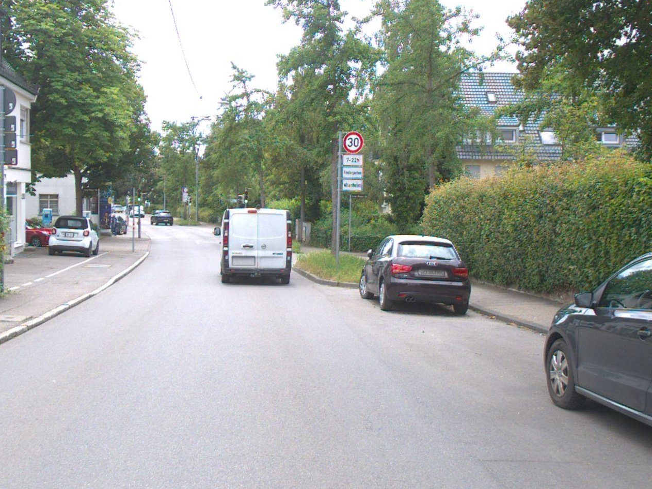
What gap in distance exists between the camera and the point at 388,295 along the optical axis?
15.9 meters

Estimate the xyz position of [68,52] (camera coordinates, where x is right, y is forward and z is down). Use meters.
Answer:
(-11.73, 37.29, -8.33)

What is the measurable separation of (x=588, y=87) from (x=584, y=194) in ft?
15.7

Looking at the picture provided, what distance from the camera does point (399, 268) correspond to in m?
15.9

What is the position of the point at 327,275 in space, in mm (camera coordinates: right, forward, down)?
(36, 23099, 825)

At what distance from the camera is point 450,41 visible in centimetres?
3411

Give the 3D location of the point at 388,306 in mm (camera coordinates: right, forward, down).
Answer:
(1182, 16005, 1130)

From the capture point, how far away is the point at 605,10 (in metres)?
9.27

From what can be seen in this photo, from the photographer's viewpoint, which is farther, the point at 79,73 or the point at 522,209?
the point at 79,73

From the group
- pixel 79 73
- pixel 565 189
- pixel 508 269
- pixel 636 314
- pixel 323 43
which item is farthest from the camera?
pixel 79 73

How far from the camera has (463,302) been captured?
16.0m

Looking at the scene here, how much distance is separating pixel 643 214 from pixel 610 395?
7.53 metres

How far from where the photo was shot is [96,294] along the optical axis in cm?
1877

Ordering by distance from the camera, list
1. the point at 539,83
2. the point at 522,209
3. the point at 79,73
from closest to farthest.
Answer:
the point at 539,83, the point at 522,209, the point at 79,73

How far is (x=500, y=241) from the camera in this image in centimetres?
2014

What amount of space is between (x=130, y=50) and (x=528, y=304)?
1135 inches

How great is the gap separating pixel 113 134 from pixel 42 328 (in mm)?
29091

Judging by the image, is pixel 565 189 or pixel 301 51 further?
pixel 301 51

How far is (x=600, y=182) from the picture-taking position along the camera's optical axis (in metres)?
15.0

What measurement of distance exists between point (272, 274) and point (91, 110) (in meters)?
18.8

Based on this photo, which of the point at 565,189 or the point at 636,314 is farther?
the point at 565,189

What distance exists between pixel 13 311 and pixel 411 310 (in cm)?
737

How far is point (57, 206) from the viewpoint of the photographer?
63561 millimetres
